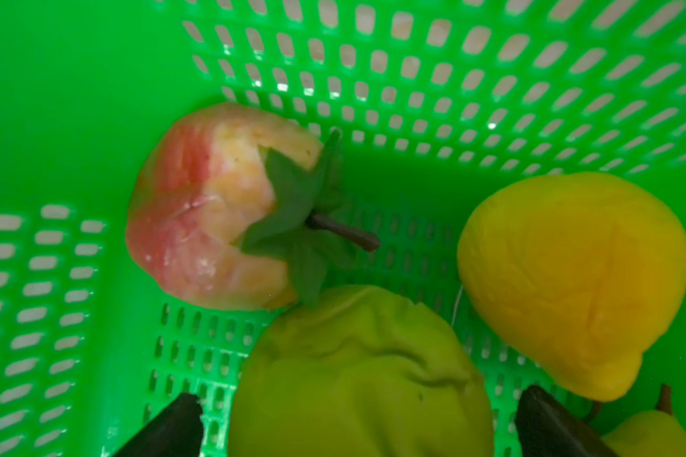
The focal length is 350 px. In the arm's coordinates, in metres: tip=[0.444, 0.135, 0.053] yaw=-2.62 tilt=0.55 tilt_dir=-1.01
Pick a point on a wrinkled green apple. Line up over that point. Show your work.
Wrinkled green apple: pixel (348, 371)
Where the gripper would land: (355, 407)
Offset right in the picture ≈ -0.001 m
Offset up in the picture ≈ 0.016 m
Picture right, in the arm's axes = (cos(yaw), sin(yaw)) = (cos(-2.62), sin(-2.62)) = (-0.867, -0.498)
Picture up, in the arm's axes = (-sin(yaw), cos(yaw)) = (0.498, -0.867)
Move = offset right × picture right + offset up × picture up = -0.001 × (-0.867, -0.498) + 0.016 × (0.498, -0.867) = (0.009, -0.013) m
Target = tip + move = (0.444, 0.135) + (0.009, -0.013) = (0.453, 0.122) m
Distance to move = √(0.009² + (-0.013)²) = 0.016 m
Lined up to begin with (within 0.02 m)? 0.016 < 0.02, so yes
